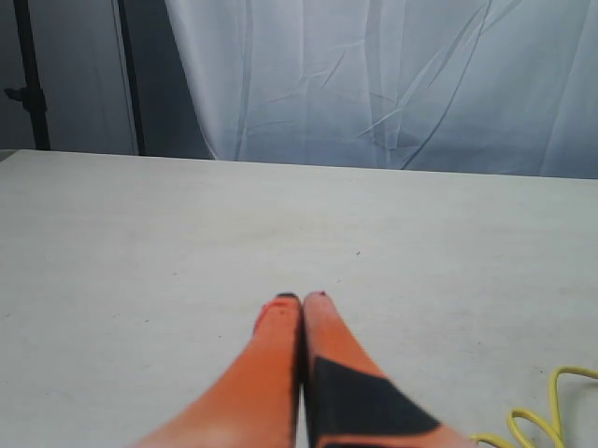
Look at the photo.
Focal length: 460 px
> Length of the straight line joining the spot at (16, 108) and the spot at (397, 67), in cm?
75.7 centimeters
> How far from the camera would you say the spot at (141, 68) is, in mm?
1070 millimeters
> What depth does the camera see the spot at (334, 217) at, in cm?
56.7 centimeters
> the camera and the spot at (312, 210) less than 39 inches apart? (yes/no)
yes
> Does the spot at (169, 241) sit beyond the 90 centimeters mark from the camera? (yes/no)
no
